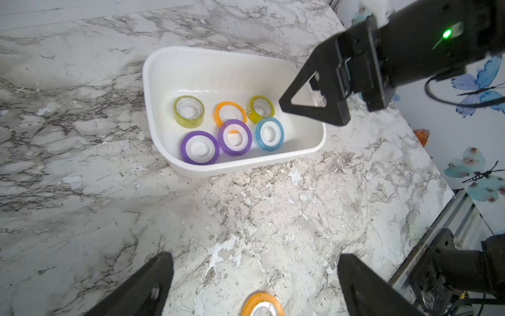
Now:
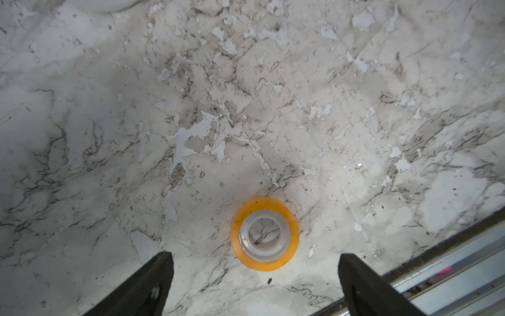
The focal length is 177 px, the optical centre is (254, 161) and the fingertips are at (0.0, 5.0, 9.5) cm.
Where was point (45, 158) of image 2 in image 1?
[113, 260]
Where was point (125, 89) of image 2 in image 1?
[188, 216]
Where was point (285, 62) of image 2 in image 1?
[273, 211]
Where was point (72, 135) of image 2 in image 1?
[143, 243]
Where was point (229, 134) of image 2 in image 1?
[244, 248]
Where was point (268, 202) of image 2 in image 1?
[266, 296]
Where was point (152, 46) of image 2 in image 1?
[209, 195]
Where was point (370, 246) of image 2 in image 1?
out of view
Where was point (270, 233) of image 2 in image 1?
out of view
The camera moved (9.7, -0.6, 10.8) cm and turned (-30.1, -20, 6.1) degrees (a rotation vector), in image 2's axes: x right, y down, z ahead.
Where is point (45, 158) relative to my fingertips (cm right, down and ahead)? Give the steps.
In image 1: (113, 260)
Lens distortion: small
Without the rotation = (113, 260) rotated by (30.1, 20, -6.1) degrees = (209, 159)
Parallax in x = 209 - 45 = 164 px
Pixels from centre = 209 - 254 = -45 px
Depth = (focal length × move right - pixels from centre × move ahead) / parallax = (177 × 9.7 - (-45) × 10.8) / 164 = (1716.9 - (-486)) / 164 = 2202.9 / 164 = 13.4 cm
Right of the camera = (x - centre x) × depth / focal length = (45 - 254) × 13.4 / 177 = -15.8 cm
Down from the camera = (y - centre y) × depth / focal length = (158 - 161) × 13.4 / 177 = -0.2 cm
Offset = (right, down, depth) - fingertips = (-15.8, -0.2, 13.4) - (0.0, 5.0, 9.5) = (-15.8, -5.2, 3.9) cm
If I closed now, would that point be between the fingertips? no
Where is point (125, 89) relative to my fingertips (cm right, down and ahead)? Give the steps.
In image 1: (188, 216)
Lens distortion: small
Without the rotation = (188, 216) rotated by (30.1, 20, -6.1) degrees = (255, 122)
Parallax in x = 255 - 125 = 130 px
Pixels from centre = 255 - 254 = 1 px
Depth = (focal length × move right - pixels from centre × move ahead) / parallax = (177 × 9.7 - 1 × 10.8) / 130 = (1716.9 - 10.8) / 130 = 1706.1 / 130 = 13.1 cm
Right of the camera ≈ -9.5 cm
Down from the camera ≈ -5.0 cm
Offset = (right, down, depth) - fingertips = (-9.5, -5.0, 13.1) - (0.0, 5.0, 9.5) = (-9.5, -10.0, 3.6) cm
If I closed now, would that point be between the fingertips? no
